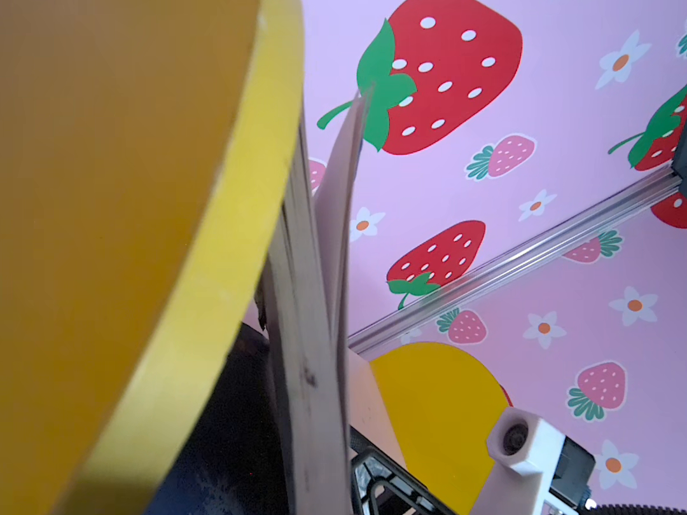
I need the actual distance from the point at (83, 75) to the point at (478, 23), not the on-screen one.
44.4 cm

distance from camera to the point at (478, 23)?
44.4 cm

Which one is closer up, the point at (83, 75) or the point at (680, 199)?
the point at (83, 75)

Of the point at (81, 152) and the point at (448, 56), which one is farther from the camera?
the point at (448, 56)

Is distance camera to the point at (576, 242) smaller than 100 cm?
yes

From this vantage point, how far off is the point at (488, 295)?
80.3 cm

